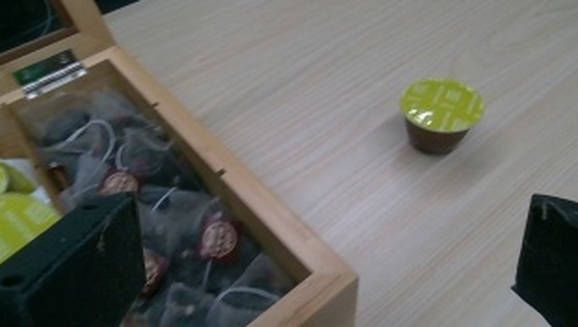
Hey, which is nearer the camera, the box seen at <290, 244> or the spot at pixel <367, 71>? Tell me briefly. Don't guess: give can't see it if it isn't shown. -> The box seen at <290, 244> sits closer.
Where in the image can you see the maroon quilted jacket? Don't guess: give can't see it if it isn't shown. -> can't see it
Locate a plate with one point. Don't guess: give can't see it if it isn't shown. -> can't see it
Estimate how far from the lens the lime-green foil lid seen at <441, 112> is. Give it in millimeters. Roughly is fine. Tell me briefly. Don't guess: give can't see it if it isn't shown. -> The lime-green foil lid seen at <441, 112> sits about 263 millimeters away.
